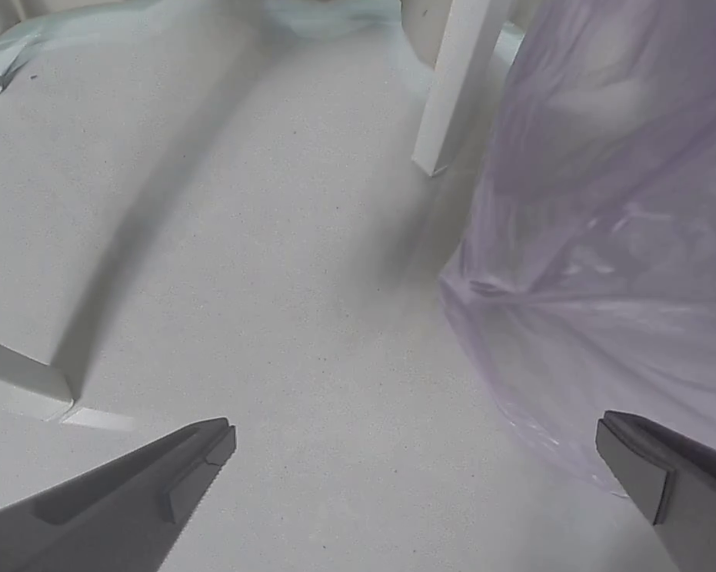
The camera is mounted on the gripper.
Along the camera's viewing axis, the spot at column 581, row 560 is 8.7 inches out.
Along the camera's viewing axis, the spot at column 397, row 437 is 9.8 inches out.
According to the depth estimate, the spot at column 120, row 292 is 11.0 inches from the camera.
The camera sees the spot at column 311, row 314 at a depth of 10.8 inches.
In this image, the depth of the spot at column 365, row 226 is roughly 11.8 inches.
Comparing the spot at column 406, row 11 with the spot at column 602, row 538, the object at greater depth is the spot at column 406, row 11.
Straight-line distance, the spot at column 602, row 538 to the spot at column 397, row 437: 6.5 inches.
